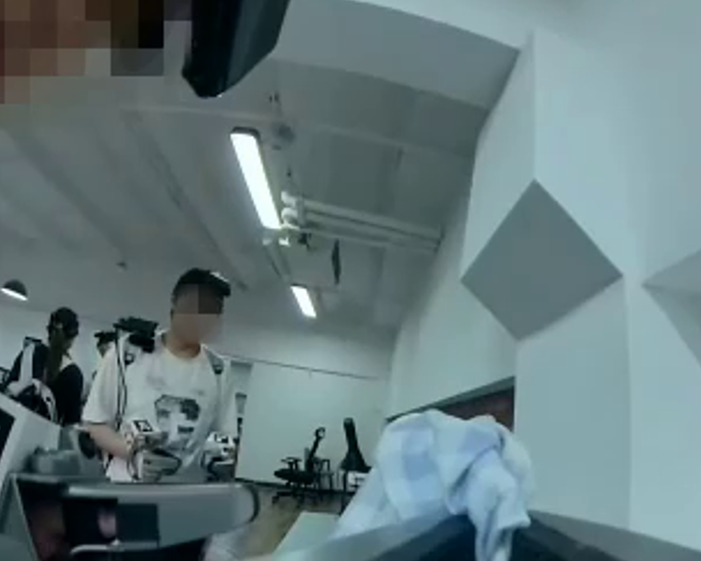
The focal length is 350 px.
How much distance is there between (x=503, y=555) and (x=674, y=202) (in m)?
0.504

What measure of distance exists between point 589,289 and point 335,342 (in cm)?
529.6

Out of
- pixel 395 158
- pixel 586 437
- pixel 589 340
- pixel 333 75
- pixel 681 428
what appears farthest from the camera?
pixel 395 158

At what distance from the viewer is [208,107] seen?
2.554m

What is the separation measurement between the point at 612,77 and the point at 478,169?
40.4 cm

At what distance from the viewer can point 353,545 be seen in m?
0.077

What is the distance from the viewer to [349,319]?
5754 millimetres

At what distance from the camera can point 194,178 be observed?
389.6 cm

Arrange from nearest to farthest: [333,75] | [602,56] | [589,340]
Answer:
[589,340]
[602,56]
[333,75]

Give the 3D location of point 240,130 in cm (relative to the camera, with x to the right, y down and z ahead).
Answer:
(-73.8, -95.8, 237.0)

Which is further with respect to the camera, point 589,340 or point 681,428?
point 589,340

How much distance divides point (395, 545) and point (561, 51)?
0.892 metres

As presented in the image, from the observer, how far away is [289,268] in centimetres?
418.1

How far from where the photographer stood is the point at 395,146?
255.4 centimetres

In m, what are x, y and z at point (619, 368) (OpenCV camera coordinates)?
(0.343, 0.108, 0.352)

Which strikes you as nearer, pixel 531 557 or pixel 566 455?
pixel 531 557

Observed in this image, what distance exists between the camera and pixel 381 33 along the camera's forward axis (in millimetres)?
831

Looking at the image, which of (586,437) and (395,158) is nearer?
(586,437)

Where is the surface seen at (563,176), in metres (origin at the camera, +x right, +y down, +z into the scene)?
(0.304, -0.171, 0.457)

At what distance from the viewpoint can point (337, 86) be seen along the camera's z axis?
2180 mm

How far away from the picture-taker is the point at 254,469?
5469 mm

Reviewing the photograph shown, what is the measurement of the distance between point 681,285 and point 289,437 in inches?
229.25

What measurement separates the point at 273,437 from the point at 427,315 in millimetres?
3978
